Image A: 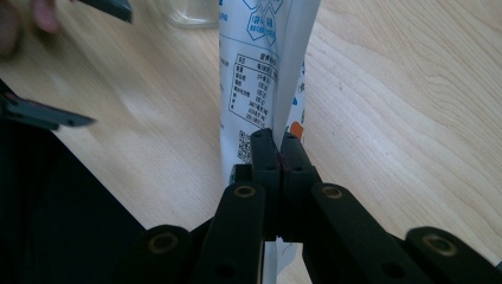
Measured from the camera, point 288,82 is 89 millimetres away.
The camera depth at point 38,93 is 219 millimetres.
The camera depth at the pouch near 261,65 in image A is 116 millimetres.
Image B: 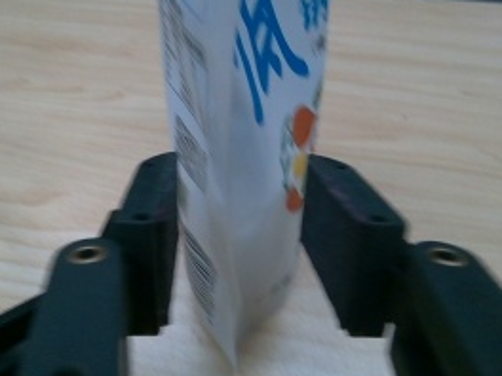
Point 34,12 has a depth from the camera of 384 millimetres.
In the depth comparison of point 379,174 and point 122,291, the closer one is point 122,291.
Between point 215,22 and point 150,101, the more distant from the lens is point 150,101.
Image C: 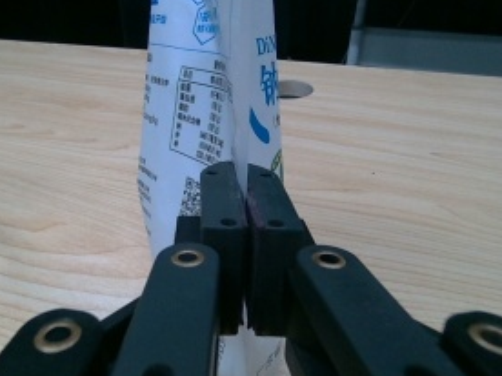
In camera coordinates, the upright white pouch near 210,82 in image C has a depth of 117 millimetres.
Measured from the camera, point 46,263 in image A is 260 millimetres away.
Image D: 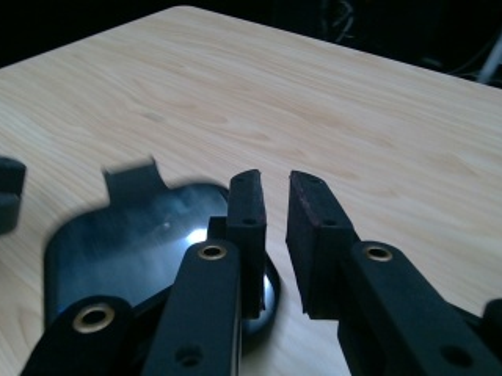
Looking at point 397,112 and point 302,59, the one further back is point 302,59.
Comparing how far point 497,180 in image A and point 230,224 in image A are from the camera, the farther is point 497,180 in image A.
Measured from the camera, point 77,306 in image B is 57 millimetres away.
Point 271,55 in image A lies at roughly 107 millimetres from the camera.
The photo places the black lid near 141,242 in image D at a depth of 128 millimetres.
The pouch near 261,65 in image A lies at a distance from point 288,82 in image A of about 31 millimetres.
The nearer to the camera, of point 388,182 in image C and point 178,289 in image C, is point 178,289 in image C.
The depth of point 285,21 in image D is 1412 millimetres.
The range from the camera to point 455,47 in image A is 237 millimetres.
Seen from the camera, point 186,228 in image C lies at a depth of 92 millimetres.
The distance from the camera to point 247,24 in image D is 518 millimetres.
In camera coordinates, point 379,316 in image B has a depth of 80 millimetres.
